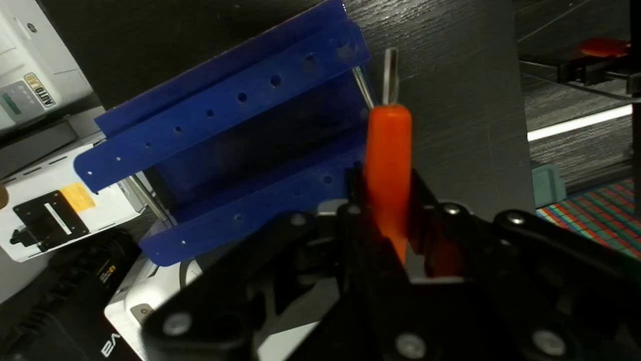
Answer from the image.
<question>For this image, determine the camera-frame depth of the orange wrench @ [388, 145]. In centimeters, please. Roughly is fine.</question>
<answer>15 centimeters</answer>
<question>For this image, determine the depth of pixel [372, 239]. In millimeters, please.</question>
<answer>104 millimeters</answer>
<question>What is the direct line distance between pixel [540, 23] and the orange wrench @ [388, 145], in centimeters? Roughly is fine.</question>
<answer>142 centimeters</answer>
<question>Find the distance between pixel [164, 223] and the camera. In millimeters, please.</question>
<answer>295 millimeters</answer>
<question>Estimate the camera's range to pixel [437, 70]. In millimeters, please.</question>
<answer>312 millimeters</answer>
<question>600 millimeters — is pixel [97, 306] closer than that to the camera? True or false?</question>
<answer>false</answer>
